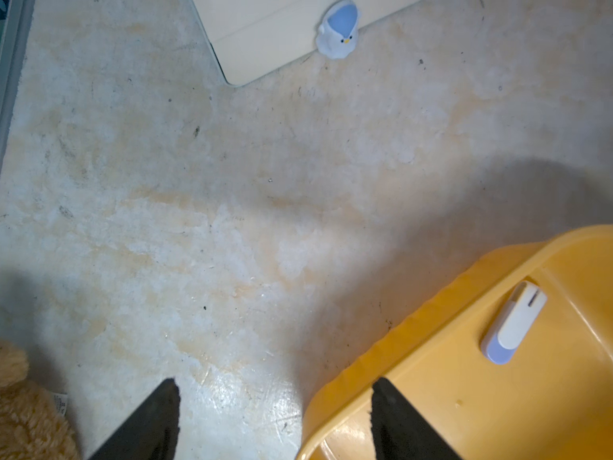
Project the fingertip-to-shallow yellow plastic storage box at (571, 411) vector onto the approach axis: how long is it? 5.6 cm.
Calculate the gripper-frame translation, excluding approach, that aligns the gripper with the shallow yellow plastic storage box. Right by 20.8 cm, then down by 10.1 cm.
